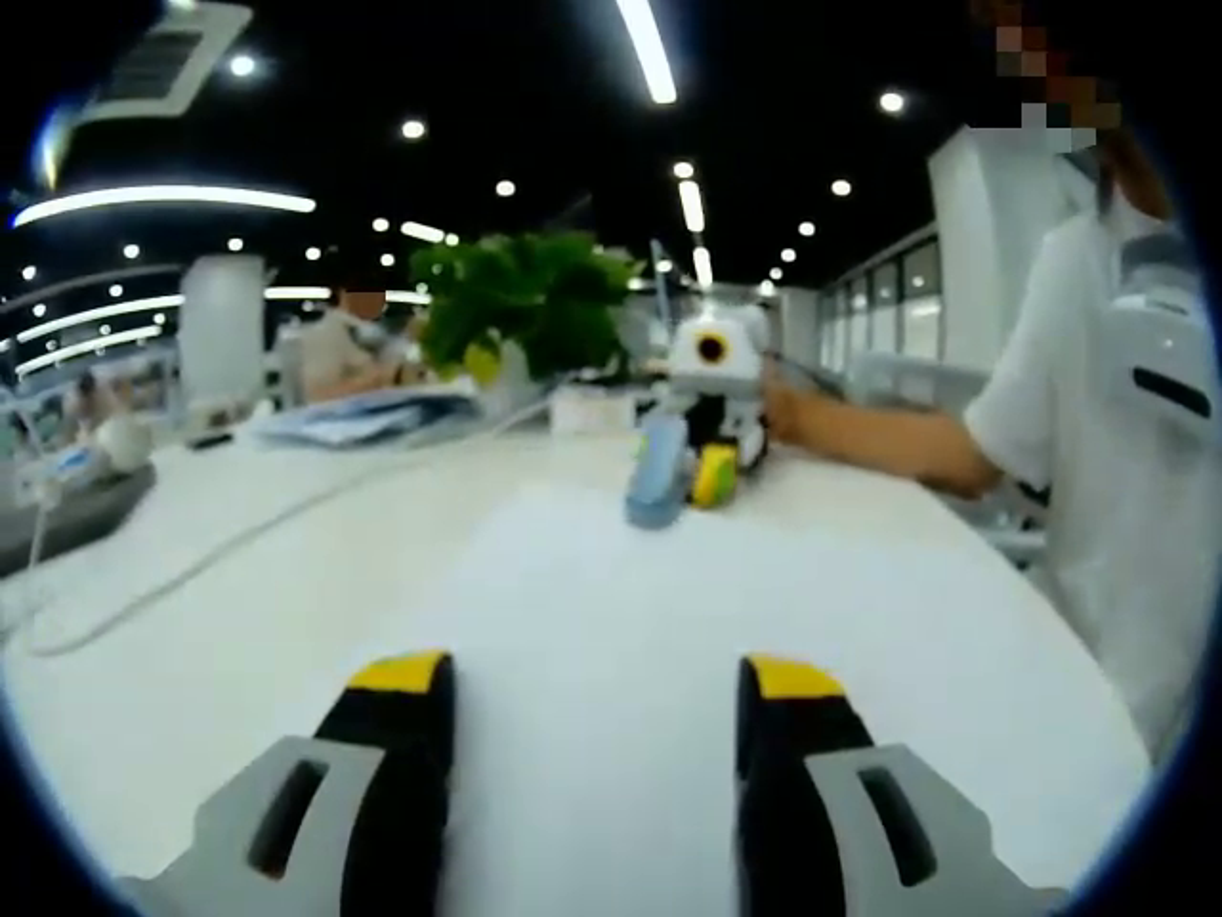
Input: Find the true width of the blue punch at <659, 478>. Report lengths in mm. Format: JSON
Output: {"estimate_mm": 28}
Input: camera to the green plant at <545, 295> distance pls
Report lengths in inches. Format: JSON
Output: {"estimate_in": 16.8}
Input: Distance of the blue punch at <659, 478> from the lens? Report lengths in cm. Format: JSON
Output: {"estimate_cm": 22.6}
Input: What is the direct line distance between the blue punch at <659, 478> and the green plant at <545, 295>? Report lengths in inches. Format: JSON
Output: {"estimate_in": 11.9}
